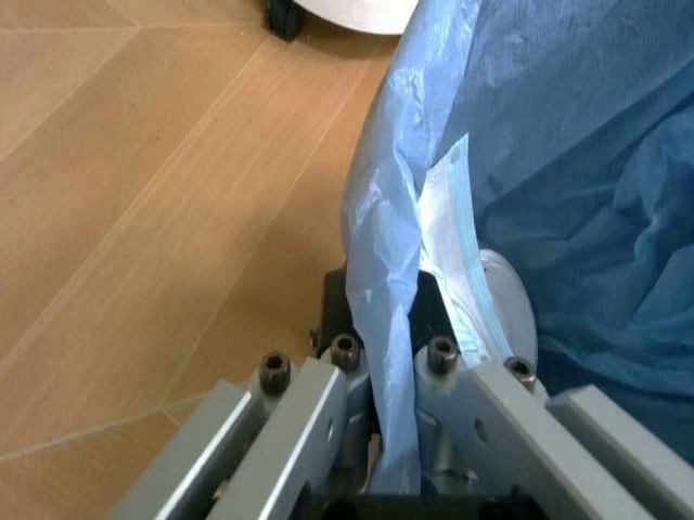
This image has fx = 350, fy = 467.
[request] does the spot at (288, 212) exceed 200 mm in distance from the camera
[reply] yep
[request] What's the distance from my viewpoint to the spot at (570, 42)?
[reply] I'd say 166 mm.
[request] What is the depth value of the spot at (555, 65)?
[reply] 172 mm or so.
